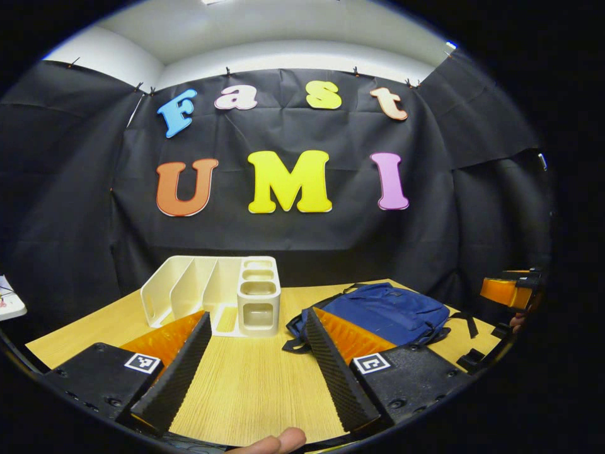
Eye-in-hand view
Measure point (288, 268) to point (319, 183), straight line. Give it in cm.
42.1 cm

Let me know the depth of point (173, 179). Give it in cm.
73.3 cm

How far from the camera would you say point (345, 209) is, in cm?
80.3 cm

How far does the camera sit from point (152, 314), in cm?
35.4 cm

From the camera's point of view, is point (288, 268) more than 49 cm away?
yes

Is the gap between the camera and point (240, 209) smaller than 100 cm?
yes

